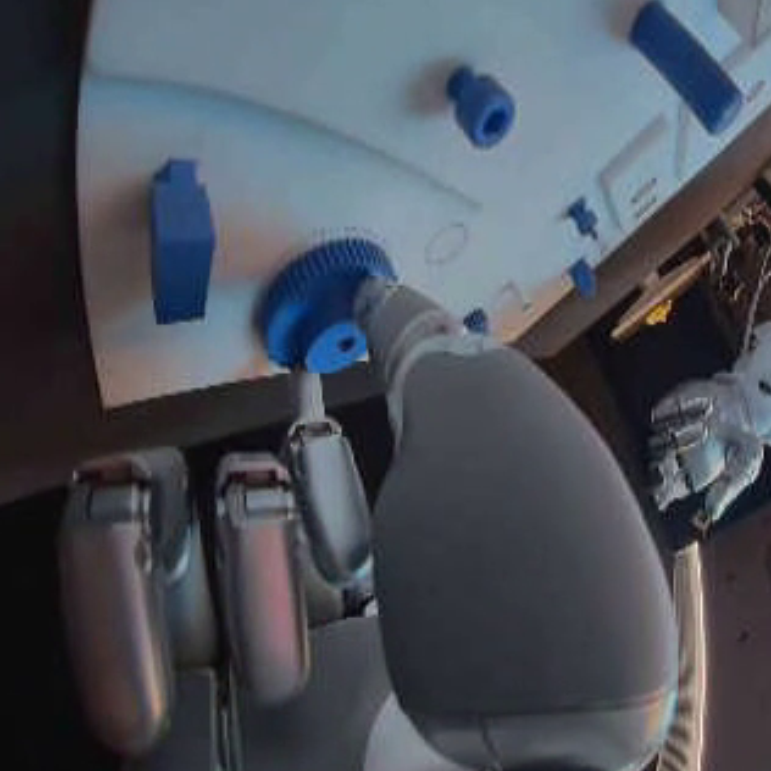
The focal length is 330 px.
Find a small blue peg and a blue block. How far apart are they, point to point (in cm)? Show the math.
Small blue peg: at (481, 103), depth: about 5.9 cm
Blue block: at (181, 240), depth: about 5.2 cm
Difference across the image: about 6.7 cm
Depth difference = 5.9 - 5.2 = 0.7 cm
Distance = sqrt(difference across the image^2 + depth difference^2) = sqrt(6.7^2 + 0.7^2) = 6.7 cm
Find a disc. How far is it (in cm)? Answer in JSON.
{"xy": [325, 303], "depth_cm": 12.3}
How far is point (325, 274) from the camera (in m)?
0.112
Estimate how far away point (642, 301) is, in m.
1.249
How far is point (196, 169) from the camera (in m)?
0.060
